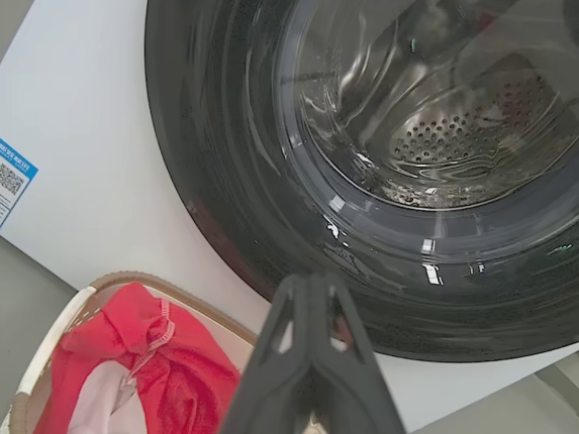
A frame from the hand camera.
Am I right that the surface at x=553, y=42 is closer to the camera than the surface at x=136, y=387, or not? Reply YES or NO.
YES
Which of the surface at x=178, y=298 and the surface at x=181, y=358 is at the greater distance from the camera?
the surface at x=178, y=298
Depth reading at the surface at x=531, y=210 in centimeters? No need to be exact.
approximately 42 cm
